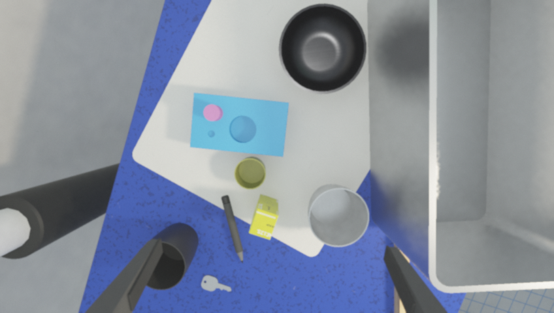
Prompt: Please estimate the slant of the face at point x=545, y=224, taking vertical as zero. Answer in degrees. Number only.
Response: 0

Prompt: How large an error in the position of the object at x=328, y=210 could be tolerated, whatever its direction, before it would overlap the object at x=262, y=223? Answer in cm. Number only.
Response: 3.7

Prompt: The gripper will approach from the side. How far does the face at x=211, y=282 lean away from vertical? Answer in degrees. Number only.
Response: 90

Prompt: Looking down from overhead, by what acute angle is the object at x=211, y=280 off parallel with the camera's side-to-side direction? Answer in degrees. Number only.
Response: 20

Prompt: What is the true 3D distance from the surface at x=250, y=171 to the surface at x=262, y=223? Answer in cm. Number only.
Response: 9.0

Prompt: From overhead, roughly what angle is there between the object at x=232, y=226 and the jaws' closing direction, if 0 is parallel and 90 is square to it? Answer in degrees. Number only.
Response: 74

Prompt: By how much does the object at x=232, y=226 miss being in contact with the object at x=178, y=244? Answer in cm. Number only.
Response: 4.6

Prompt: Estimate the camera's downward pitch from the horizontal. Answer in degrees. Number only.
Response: 83

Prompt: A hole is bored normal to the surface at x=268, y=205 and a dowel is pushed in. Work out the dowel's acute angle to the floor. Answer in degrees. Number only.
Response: 0

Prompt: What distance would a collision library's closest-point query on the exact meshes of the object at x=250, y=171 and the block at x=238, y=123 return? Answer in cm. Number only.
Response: 0.6

